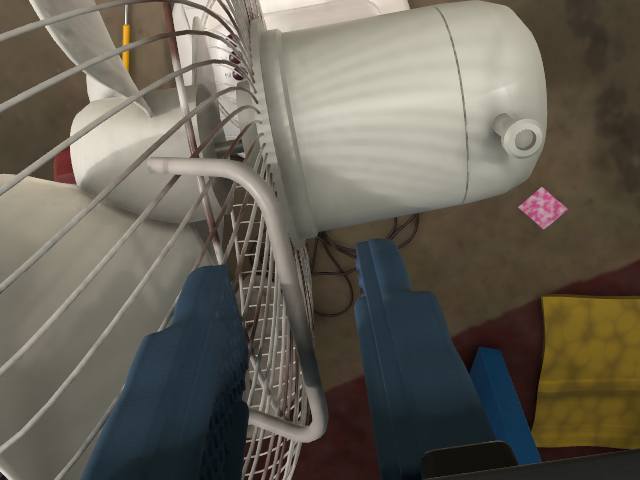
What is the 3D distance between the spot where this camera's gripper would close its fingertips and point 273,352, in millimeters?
74

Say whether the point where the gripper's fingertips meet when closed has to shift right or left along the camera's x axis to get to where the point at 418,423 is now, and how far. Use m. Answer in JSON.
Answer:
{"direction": "right", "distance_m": 0.020}

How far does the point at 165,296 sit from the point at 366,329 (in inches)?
7.82

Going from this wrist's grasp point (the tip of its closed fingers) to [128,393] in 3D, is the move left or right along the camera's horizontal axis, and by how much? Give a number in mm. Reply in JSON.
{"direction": "left", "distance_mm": 29}

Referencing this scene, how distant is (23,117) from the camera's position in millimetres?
727

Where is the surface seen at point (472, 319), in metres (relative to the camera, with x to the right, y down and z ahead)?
(0.218, 0.113, 0.816)

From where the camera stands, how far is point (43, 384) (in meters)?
0.20

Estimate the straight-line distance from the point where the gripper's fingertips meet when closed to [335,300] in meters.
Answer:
0.67

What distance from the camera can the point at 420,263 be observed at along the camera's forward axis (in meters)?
0.78

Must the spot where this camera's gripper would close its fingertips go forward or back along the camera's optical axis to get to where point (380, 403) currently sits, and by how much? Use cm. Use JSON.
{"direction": "back", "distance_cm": 6.1}

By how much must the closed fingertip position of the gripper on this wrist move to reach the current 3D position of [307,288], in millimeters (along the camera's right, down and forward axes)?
(-2, 13, 183)

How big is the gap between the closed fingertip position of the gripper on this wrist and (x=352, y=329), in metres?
0.69

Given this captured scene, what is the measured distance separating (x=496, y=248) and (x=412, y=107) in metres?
0.55

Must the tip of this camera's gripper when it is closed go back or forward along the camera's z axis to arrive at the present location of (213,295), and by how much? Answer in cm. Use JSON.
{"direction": "back", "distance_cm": 2.0}

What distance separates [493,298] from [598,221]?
0.555 ft

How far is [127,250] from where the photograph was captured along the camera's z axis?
27.8 centimetres

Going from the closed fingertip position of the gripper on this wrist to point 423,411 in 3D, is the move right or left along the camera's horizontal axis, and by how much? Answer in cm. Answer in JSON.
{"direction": "right", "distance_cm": 2.1}

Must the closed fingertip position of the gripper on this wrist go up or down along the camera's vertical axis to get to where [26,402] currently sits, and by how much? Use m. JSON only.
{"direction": "down", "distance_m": 0.039}

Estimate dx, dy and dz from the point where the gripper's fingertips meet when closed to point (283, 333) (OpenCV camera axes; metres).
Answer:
(-0.009, 0.023, 0.081)

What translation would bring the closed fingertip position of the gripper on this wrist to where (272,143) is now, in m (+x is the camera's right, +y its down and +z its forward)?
(-0.016, -0.058, 0.101)
